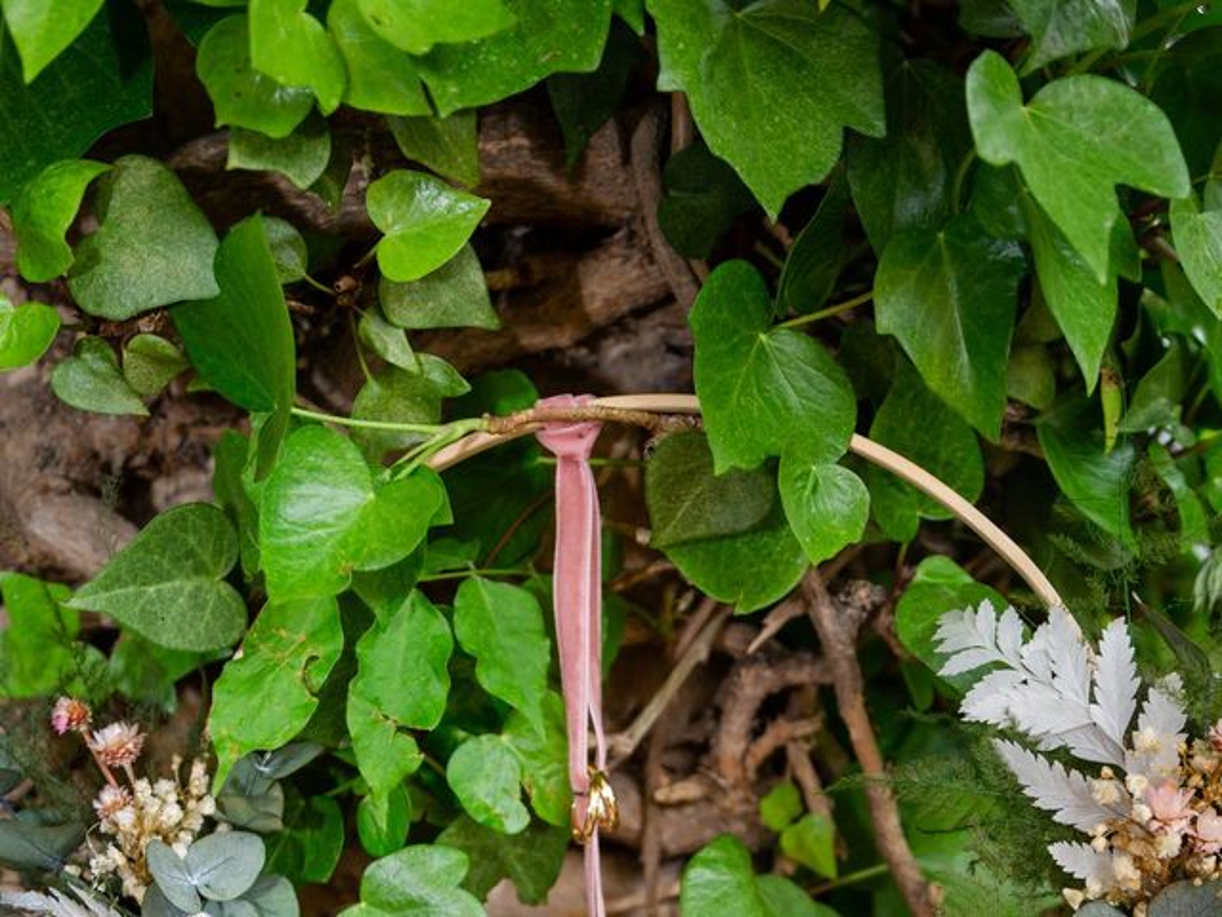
(1) Tell me how far into the scene the green ivy leaf at (245, 333) sits, measured from the camera.
Solution: 548 millimetres
(2) Now find how far the heart-shaped leaf at (1075, 148) is from the round green leaf at (174, 581).
Solution: 289 millimetres
(3) I'd like the distance from the camera to the round green leaf at (174, 581).
Solution: 585 millimetres
(4) distance camera the leaf stem at (829, 310)
Solution: 600 millimetres
(5) Find the depth of the white fern leaf at (1116, 684).
Solution: 546 millimetres
(6) Quick one: the heart-shaped leaf at (1075, 148) or the curved wooden hoop, which is farther out from the camera?
Solution: the curved wooden hoop
(7) From the camera, how far is the point at (340, 222)?
Solution: 622 millimetres
